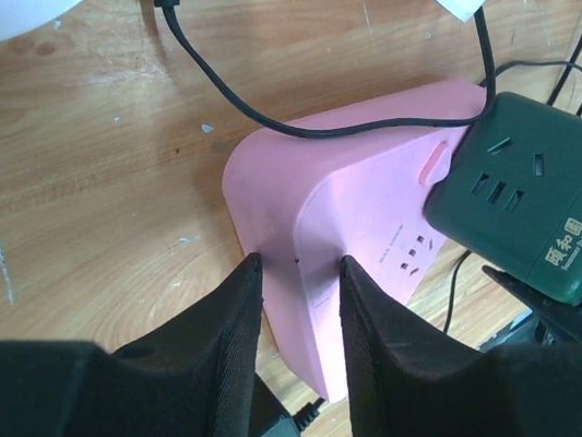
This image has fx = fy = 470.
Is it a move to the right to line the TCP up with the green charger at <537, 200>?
Yes
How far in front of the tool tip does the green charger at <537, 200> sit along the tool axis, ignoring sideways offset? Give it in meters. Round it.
0.02 meters
